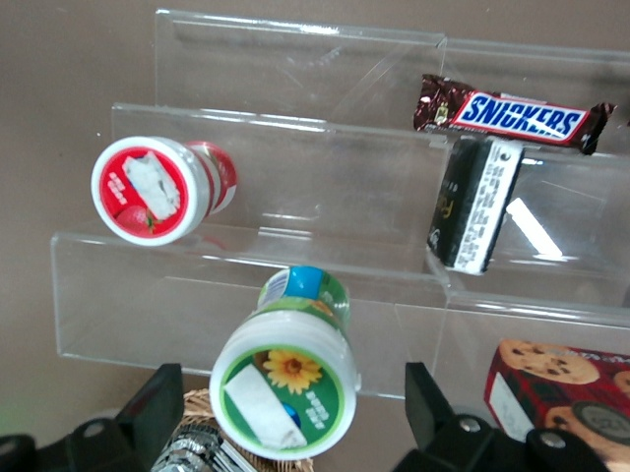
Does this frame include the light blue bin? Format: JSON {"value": false}
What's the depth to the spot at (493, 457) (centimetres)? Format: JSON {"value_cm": 8.9}
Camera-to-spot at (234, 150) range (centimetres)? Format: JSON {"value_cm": 34.7}
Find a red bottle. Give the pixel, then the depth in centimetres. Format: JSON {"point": [157, 190], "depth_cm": 18.7}
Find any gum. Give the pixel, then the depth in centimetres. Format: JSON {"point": [287, 387], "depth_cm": 13.6}
